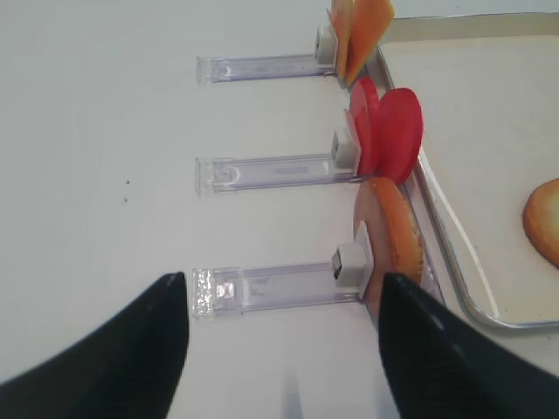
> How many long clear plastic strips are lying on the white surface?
There are three clear plastic strips.
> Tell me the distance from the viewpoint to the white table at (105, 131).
42.6 centimetres.
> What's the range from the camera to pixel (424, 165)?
40.2 centimetres.
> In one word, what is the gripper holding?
Nothing
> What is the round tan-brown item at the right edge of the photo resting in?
A shallow, light-coloured tray
